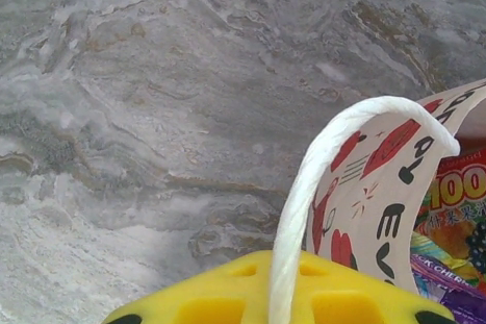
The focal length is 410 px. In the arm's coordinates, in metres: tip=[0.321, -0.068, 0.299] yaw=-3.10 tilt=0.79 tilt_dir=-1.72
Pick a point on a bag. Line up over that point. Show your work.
Bag: at (376, 213)
Going straight down, the gripper lands at: (214, 260)
Gap right in the picture ≈ 0.052 m
Gap up in the picture ≈ 0.019 m
Picture right, in the arm's axes = (cos(yaw), sin(yaw)) = (cos(-3.10), sin(-3.10)) = (-0.999, -0.042)
Picture up, in the arm's axes = (-sin(yaw), cos(yaw)) = (0.042, -0.999)
Move = gap right · picture right + gap up · picture up = 0.052 · (-0.999, -0.042) + 0.019 · (0.042, -0.999) = (-0.051, -0.021) m
Target = tip + move = (0.321, -0.068) + (-0.051, -0.021) = (0.270, -0.089) m
Distance to move = √((-0.051)² + (-0.021)²) = 0.055 m
Already lined up (within 0.02 m)? 0.055 ≥ 0.02, so no
